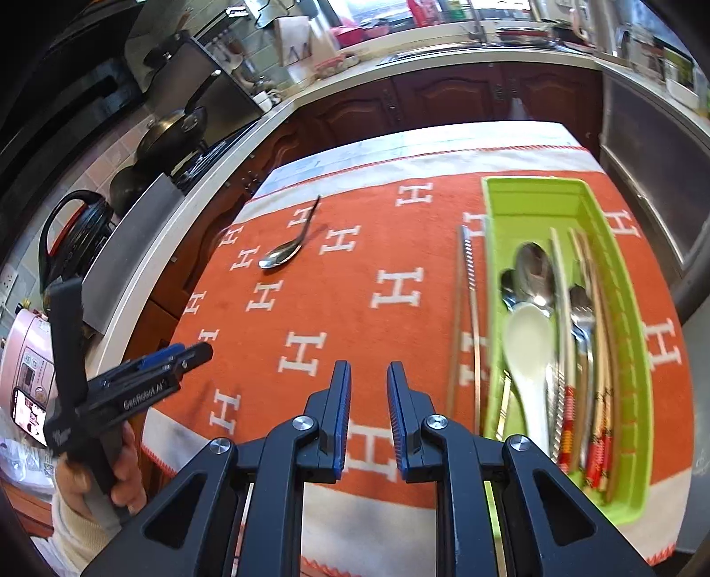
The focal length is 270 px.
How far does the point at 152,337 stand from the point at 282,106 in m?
0.840

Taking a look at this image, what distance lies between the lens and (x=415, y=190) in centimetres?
33.8

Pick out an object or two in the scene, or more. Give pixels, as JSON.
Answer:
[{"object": "green tray", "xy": [639, 355]}]

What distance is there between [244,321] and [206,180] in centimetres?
39.8

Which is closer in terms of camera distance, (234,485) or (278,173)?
(234,485)

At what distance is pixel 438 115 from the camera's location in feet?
2.427

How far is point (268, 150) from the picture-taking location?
0.683 metres

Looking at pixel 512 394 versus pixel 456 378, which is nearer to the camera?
pixel 512 394

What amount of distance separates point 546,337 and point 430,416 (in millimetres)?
144

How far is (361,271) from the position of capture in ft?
0.957

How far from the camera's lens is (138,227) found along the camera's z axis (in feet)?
1.273

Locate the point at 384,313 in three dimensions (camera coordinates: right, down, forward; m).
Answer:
(0.017, 0.008, 0.253)

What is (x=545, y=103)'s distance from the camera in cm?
57.4

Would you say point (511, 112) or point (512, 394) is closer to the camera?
point (512, 394)

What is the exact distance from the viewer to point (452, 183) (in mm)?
321

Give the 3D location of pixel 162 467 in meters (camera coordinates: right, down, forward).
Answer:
(-0.276, 0.221, 0.240)

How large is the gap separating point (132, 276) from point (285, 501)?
55.8 cm

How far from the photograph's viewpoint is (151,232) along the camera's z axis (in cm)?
42.3
